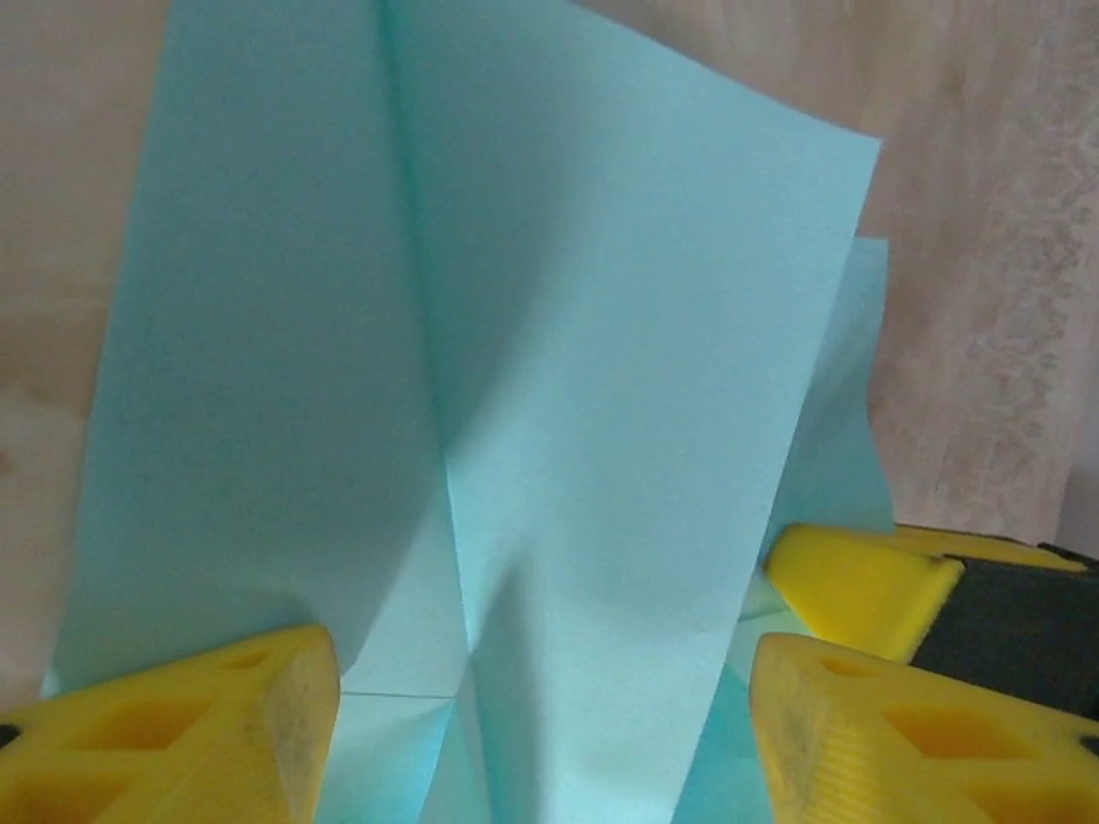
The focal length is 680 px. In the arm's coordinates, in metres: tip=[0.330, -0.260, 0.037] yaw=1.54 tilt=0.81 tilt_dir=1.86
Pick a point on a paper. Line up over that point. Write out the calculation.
Paper: at (502, 187)
Where the gripper would land: (450, 609)
Gap right in the picture ≈ 0.008 m
Gap up in the picture ≈ 0.065 m
Picture right, in the arm's axes = (cos(yaw), sin(yaw)) = (cos(1.54), sin(1.54)) = (0.031, 1.000)
Picture up, in the arm's axes = (-sin(yaw), cos(yaw)) = (-1.000, 0.031)
Move = gap right × picture right + gap up × picture up = 0.008 × (0.031, 1.000) + 0.065 × (-1.000, 0.031) = (-0.065, 0.010) m
Goal = tip + move = (0.330, -0.260) + (-0.065, 0.010) = (0.265, -0.250) m
Length of the move = √((-0.065)² + 0.010²) = 0.066 m
Lined up before moving (within 0.02 m)? 0.066 ≥ 0.02, so no
